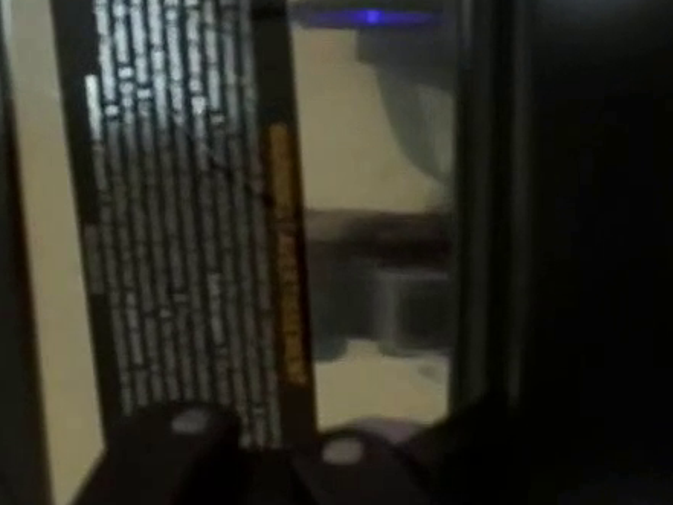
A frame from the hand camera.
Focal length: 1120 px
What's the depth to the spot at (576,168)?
136 mm

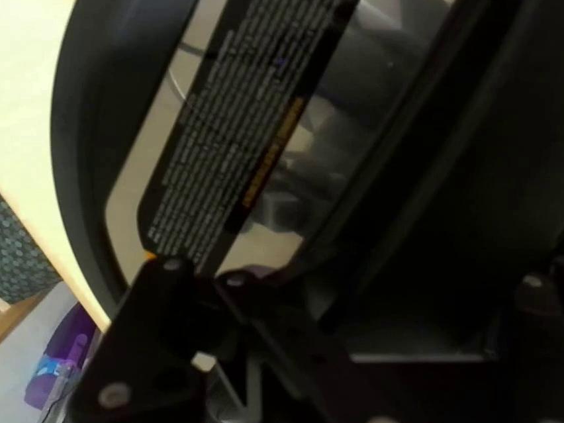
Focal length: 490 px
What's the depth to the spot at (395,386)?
90 mm

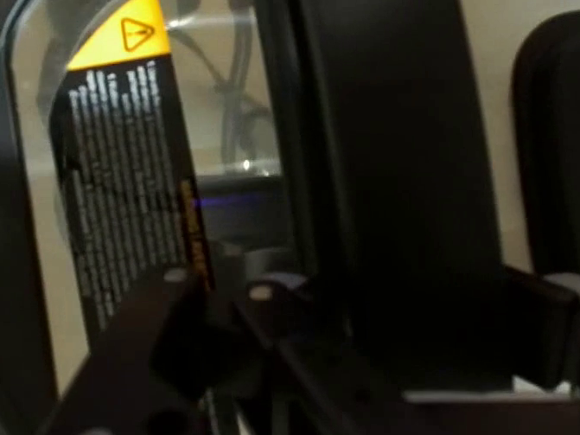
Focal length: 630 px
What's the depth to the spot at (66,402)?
94 mm

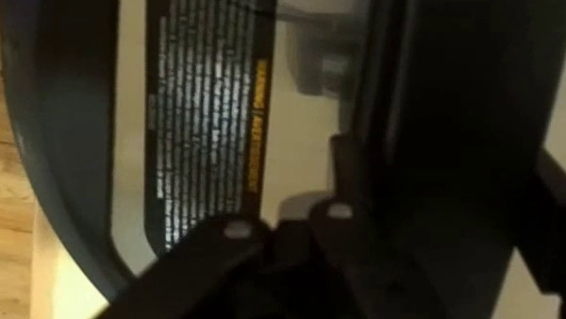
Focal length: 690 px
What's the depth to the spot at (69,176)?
216 mm

